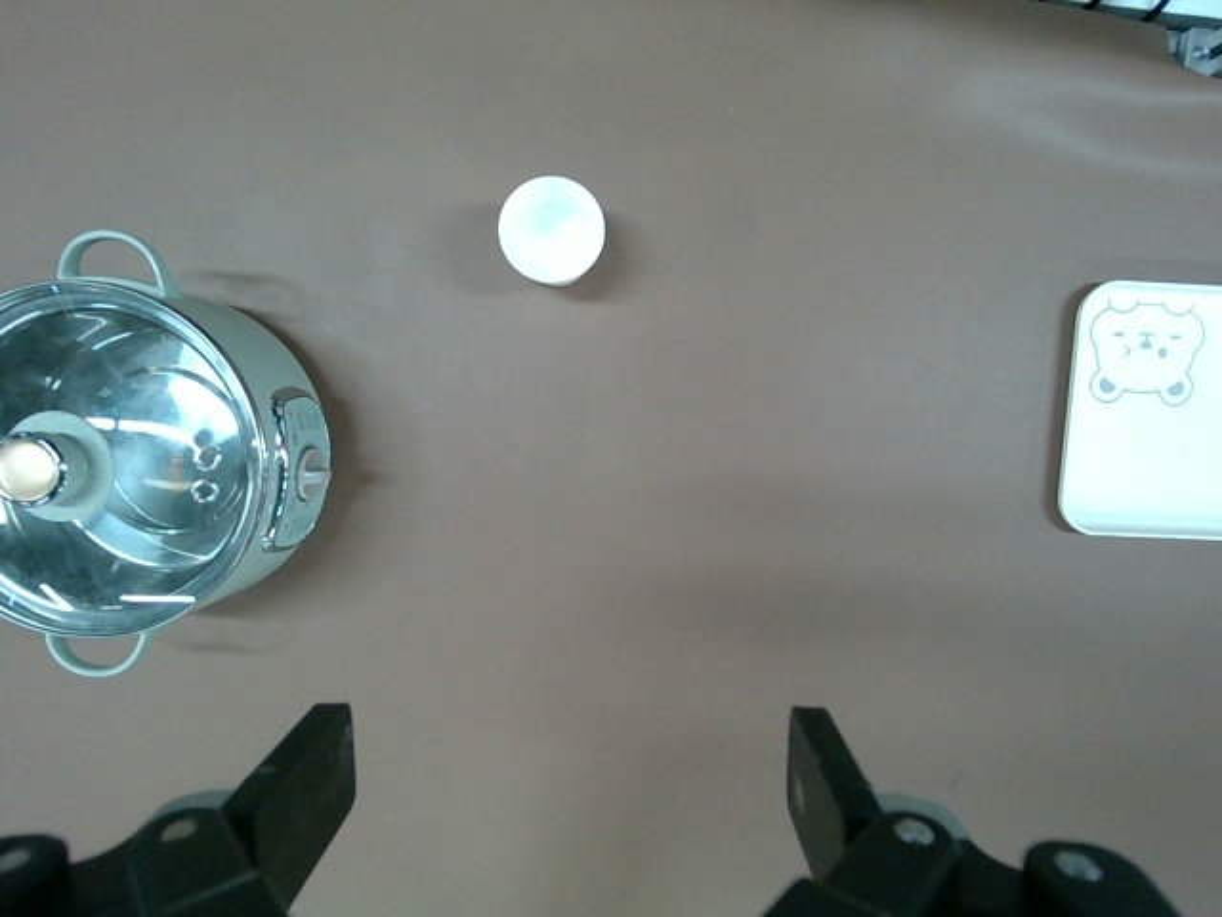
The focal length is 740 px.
**Is the white cup more than 10 cm wide, edge to edge?**
No

**Quick one: depth of the white cup?**
Approx. 54.5 cm

